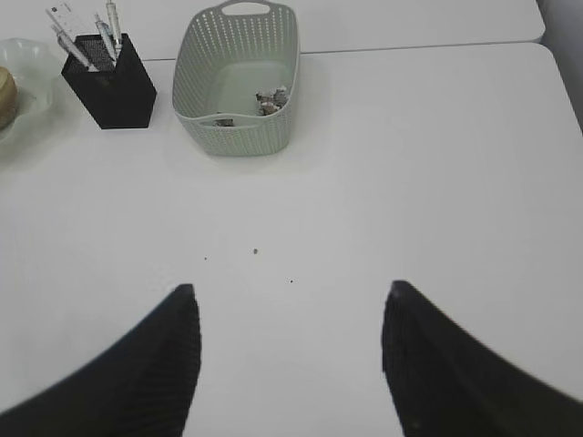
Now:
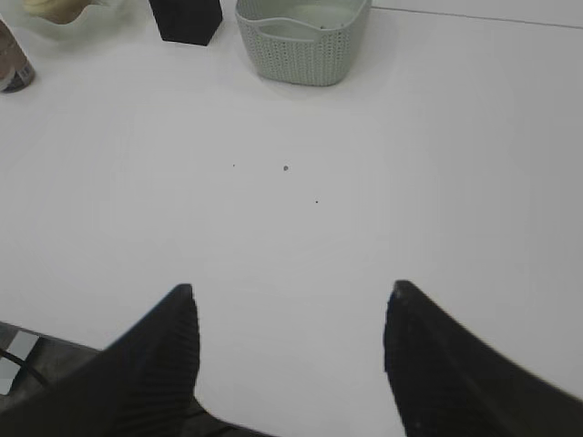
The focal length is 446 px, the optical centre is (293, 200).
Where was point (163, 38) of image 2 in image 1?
[101, 127]
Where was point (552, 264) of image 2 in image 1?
[508, 301]
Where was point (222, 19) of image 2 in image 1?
[157, 93]
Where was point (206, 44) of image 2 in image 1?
[146, 126]
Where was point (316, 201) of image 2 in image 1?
[292, 281]
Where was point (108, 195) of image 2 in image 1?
[93, 318]
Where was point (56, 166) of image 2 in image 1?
[31, 297]
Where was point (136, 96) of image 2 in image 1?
[90, 200]
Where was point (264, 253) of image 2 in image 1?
[257, 347]
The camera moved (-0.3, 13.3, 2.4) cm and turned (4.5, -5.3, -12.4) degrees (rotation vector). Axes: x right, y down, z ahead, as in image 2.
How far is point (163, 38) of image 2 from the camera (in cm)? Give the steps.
Same point in image 1: (101, 127)
Lens distortion: small
Corrected for the turn = (101, 127) rotated by (-4.5, 5.3, 12.4) degrees = (165, 131)
Parallax in y = 131 − 38 = 93 px
Pixels from centre = 131 − 200 = -69 px
Depth = (focal length × move down − pixels from centre × move ahead) ÷ parallax = (446 × 13.3 − (-69) × 2.4) ÷ 93 = (5931.8 − (-165.6)) ÷ 93 = 6097.4 ÷ 93 = 65.6 cm
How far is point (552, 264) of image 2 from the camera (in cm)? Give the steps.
Same point in image 1: (508, 301)
Lens distortion: small
Corrected for the turn = (508, 301) rotated by (-4.5, 5.3, 12.4) degrees = (534, 397)
Parallax in y = 397 − 264 = 133 px
Pixels from centre = 397 − 200 = 197 px
Depth = (focal length × move down − pixels from centre × move ahead) ÷ parallax = (446 × 13.3 − 197 × 2.4) ÷ 133 = (5931.8 − 472.8) ÷ 133 = 5459 ÷ 133 = 41.0 cm
